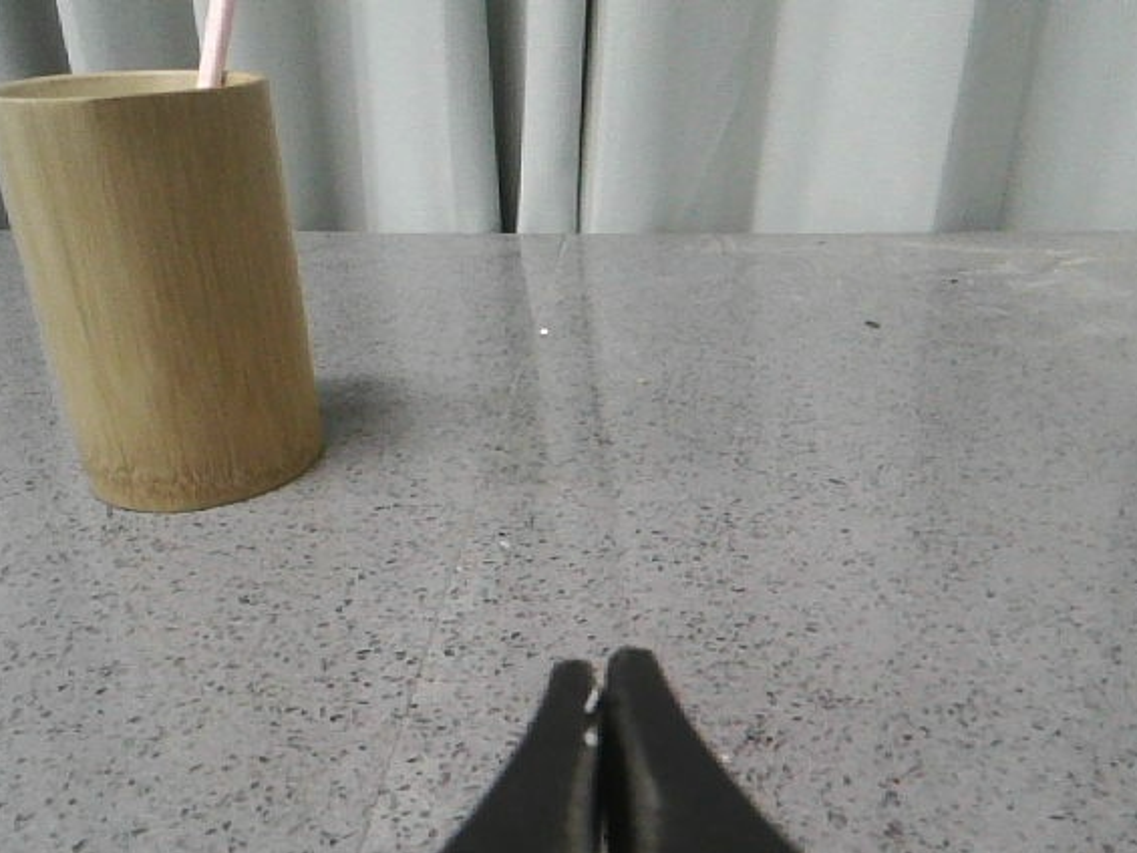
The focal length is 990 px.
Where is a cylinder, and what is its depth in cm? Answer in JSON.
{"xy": [159, 280], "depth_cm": 29.1}
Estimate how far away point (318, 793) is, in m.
0.214
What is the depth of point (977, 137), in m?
0.637
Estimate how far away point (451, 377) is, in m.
0.432
